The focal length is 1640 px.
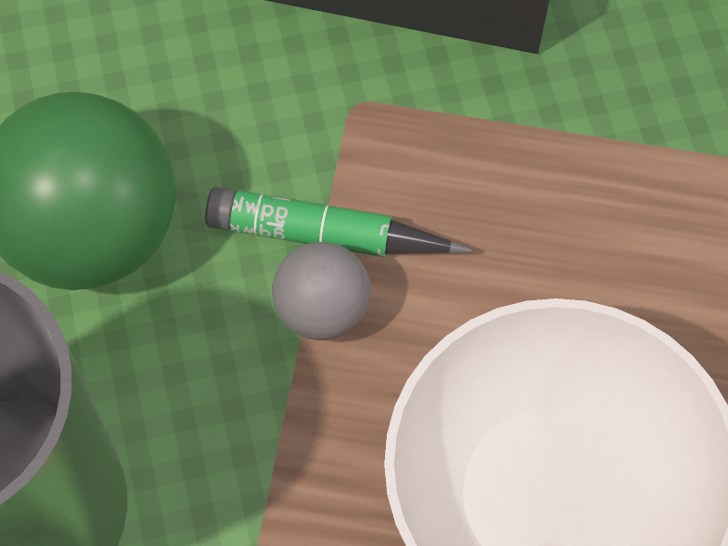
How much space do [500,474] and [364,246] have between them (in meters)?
0.09

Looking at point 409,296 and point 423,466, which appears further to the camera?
point 409,296

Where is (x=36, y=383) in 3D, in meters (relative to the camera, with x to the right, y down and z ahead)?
(-0.107, 0.036, 0.533)

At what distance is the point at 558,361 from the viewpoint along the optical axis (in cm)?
54.7

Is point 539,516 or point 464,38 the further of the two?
point 464,38

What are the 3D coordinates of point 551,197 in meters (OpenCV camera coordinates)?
(0.067, -0.027, 0.588)

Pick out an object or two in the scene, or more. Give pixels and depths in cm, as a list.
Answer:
- marker (319, 225): 56.8 cm

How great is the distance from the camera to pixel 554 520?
53.6 centimetres

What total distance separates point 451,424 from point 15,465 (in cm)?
14.5

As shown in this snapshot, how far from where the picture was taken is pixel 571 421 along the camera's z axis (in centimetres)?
55.0

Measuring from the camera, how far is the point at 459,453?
1.779 ft

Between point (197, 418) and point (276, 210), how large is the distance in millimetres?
77

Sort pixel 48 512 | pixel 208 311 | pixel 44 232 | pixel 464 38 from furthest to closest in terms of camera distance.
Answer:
1. pixel 464 38
2. pixel 208 311
3. pixel 44 232
4. pixel 48 512

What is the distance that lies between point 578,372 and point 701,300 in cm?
5.7

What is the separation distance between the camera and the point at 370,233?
1.860 feet

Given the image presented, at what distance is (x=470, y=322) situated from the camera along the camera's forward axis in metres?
0.53

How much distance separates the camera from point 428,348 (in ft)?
1.85

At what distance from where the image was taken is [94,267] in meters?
0.53
